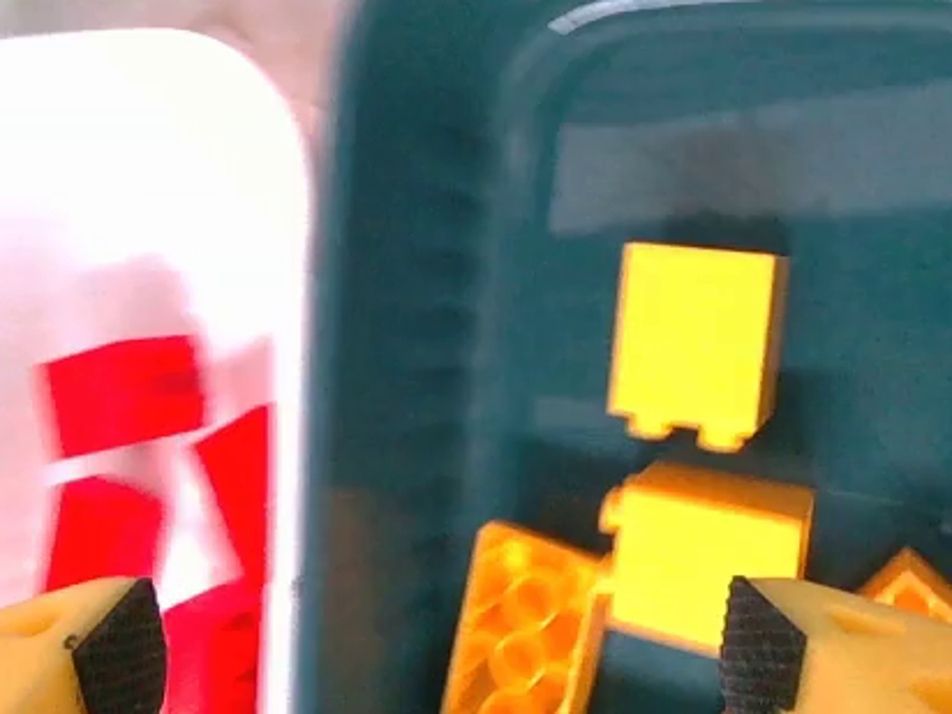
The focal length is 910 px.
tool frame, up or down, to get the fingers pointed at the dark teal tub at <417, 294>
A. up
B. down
B
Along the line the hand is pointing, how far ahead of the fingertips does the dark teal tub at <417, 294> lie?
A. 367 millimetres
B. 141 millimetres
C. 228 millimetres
B
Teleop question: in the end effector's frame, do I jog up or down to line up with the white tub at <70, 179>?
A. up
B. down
B
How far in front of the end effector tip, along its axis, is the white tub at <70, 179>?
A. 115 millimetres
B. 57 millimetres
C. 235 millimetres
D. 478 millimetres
C
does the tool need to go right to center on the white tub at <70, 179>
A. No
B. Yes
A
